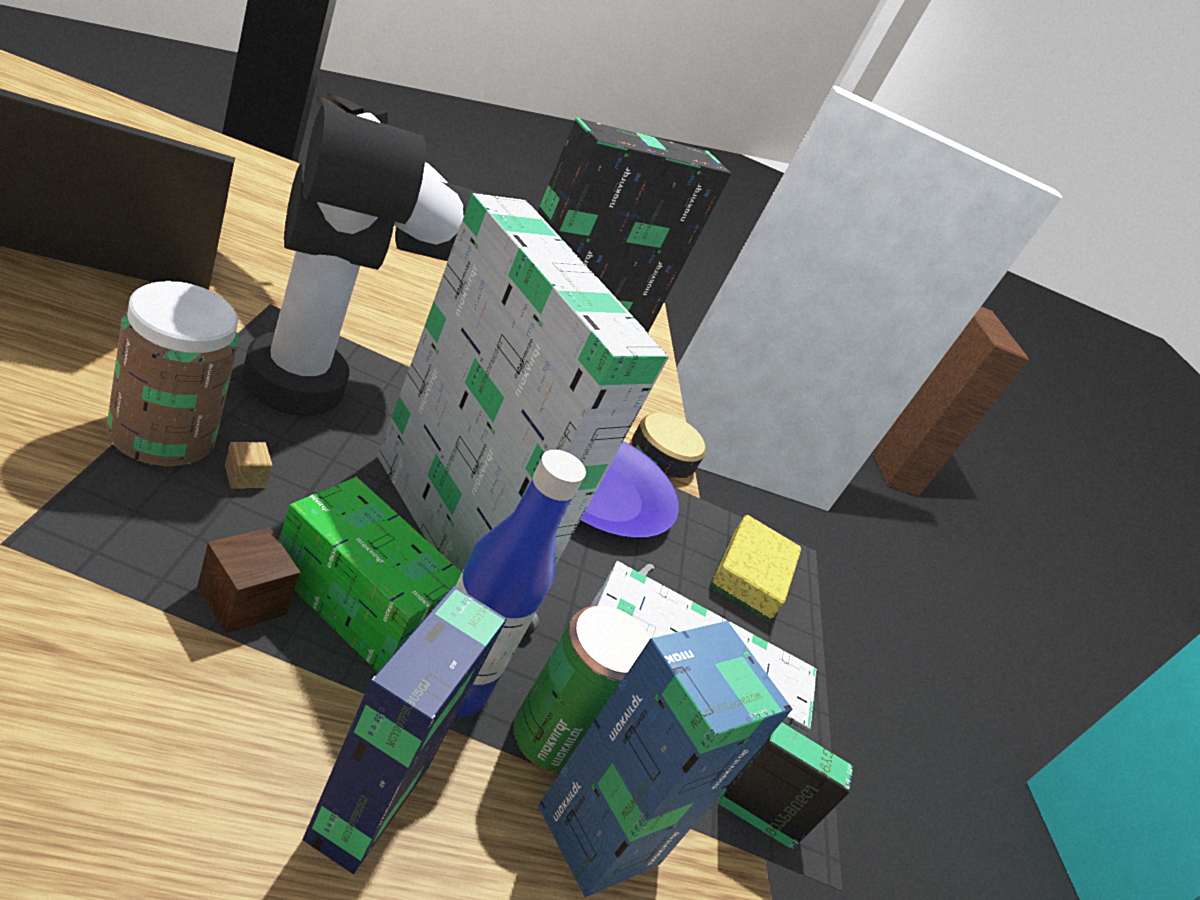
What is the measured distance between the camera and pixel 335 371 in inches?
35.69

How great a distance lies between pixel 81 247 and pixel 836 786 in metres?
0.84

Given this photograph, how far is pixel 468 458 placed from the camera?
767 millimetres

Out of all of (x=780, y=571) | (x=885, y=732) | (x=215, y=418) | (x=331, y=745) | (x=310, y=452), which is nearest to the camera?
(x=331, y=745)

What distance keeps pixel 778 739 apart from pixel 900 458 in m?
2.25

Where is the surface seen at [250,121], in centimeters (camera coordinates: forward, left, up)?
(177.9, 67.1, 63.1)

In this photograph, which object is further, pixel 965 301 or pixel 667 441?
pixel 965 301

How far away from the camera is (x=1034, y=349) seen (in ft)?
15.15

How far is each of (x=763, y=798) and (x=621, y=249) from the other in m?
0.61

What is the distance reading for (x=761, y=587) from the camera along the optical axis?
92.3cm

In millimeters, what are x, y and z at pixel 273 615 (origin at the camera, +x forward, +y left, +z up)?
(696, 245, -124)

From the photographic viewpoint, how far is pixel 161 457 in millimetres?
756

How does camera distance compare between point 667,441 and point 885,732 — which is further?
point 885,732

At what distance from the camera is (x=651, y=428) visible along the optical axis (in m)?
1.07

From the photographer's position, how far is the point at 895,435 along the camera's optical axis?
2.86 metres

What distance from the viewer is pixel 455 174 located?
331.8 cm

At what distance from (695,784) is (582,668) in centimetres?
10.9

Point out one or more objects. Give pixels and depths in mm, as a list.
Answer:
- cube [248,465]: 772 mm
- sponge [756,569]: 943 mm
